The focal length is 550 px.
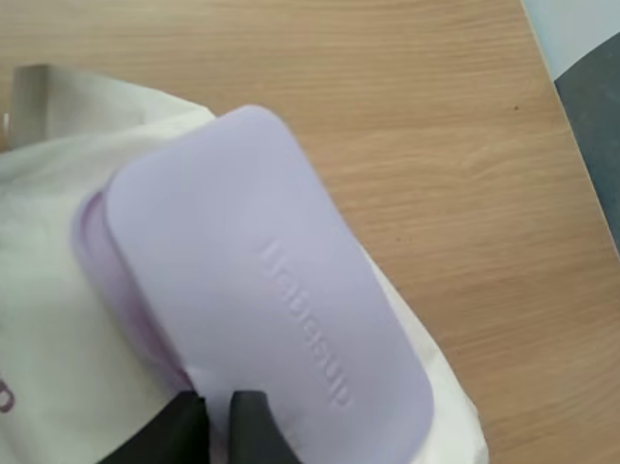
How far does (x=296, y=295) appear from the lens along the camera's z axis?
126 mm

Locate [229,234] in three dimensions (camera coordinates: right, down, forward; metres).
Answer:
(-0.018, 0.001, 0.120)

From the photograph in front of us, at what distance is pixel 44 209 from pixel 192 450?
0.218 ft

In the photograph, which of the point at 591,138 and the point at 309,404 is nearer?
the point at 309,404

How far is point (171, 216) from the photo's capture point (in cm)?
11.5

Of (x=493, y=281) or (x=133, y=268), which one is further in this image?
(x=493, y=281)

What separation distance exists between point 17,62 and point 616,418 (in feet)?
1.07

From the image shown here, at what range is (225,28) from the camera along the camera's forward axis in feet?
0.87

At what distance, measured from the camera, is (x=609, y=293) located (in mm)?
301

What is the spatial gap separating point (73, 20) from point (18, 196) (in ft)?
0.48

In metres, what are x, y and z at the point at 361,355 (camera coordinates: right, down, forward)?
(0.013, 0.031, 0.133)

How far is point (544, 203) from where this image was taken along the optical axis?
0.30 meters

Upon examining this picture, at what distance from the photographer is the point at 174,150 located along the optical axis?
0.12 meters

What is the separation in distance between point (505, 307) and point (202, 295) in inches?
7.83

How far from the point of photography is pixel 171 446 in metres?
0.09

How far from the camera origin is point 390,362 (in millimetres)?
137

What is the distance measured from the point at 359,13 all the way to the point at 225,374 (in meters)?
0.24

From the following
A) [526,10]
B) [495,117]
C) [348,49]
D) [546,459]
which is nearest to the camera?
[546,459]

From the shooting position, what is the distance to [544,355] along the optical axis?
0.27 meters

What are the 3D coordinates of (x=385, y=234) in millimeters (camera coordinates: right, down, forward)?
(35, 2, 261)

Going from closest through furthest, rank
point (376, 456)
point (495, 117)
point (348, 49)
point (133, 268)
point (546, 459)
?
point (133, 268) < point (376, 456) < point (546, 459) < point (348, 49) < point (495, 117)

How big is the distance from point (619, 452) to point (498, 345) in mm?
83

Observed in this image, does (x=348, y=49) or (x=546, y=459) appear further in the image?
(x=348, y=49)
